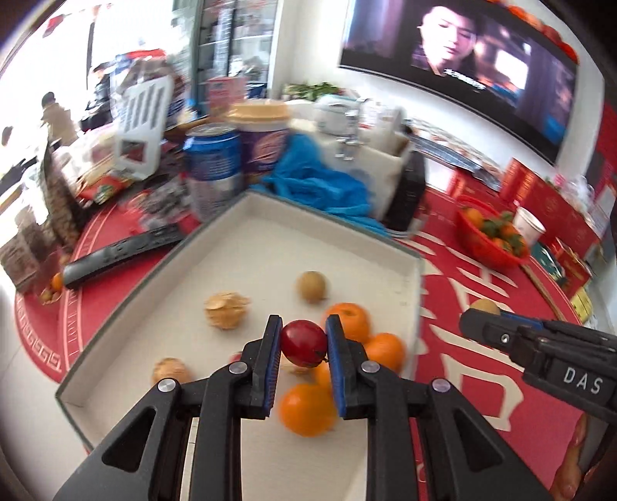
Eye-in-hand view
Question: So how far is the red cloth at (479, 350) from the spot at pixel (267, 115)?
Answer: About 34.1cm apart.

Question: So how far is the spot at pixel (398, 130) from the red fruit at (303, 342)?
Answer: About 25.7cm apart.

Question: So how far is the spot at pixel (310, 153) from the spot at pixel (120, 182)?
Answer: About 29.8cm apart.

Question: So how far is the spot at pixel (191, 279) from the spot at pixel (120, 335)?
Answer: About 8.5cm apart.

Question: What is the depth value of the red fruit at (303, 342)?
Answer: Looks like 10.5cm.

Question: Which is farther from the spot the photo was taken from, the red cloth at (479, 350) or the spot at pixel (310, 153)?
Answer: I think the spot at pixel (310, 153).

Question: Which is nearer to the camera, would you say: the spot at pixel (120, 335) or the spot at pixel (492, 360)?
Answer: The spot at pixel (120, 335) is nearer.

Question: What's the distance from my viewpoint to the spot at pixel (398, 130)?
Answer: It's roughly 23.1cm from the lens.

